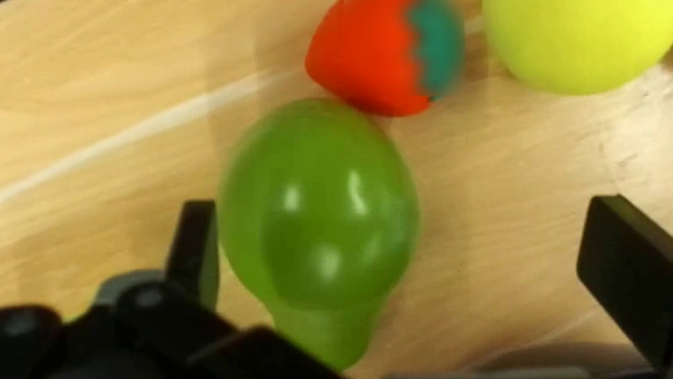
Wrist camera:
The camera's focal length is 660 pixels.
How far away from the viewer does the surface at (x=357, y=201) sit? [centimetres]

Around 17.8 centimetres.

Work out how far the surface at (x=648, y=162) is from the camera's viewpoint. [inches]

Around 10.0 inches.

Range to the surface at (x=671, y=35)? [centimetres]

Around 17.9 centimetres.

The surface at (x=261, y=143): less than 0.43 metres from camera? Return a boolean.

True

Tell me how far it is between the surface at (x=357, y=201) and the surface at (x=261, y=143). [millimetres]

Around 33 millimetres.

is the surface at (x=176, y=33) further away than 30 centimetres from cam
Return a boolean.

False

